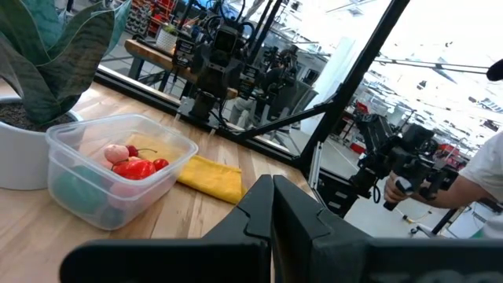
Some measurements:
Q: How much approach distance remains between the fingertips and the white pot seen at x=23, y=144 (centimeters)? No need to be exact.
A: Around 15 cm forward.
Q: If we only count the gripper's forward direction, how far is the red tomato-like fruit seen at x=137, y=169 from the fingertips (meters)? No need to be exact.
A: 0.20 m.
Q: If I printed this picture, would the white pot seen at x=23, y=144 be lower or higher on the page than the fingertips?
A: The white pot seen at x=23, y=144 is higher in the picture.
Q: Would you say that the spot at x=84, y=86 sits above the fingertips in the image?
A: Yes.
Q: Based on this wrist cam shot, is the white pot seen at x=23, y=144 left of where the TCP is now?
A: yes
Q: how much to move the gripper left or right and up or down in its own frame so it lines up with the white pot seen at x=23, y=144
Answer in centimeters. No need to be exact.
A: The sideways and vertical offset from the gripper's axis to the white pot seen at x=23, y=144 is 25 cm to the left and 4 cm down.
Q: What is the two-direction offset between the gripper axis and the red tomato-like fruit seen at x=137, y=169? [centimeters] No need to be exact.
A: It's 16 cm to the left and 9 cm down.
